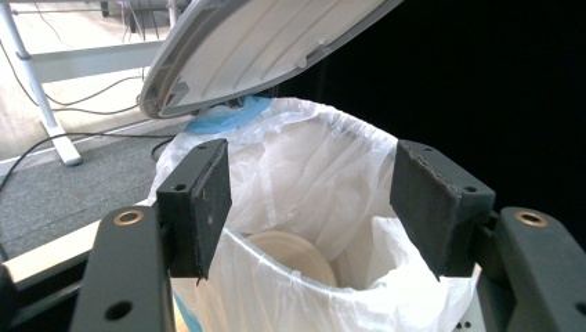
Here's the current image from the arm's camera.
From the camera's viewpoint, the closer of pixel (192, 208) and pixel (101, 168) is pixel (192, 208).
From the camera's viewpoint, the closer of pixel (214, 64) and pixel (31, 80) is pixel (214, 64).
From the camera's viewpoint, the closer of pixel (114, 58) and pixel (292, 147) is pixel (292, 147).
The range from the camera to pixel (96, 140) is 1.6 m.
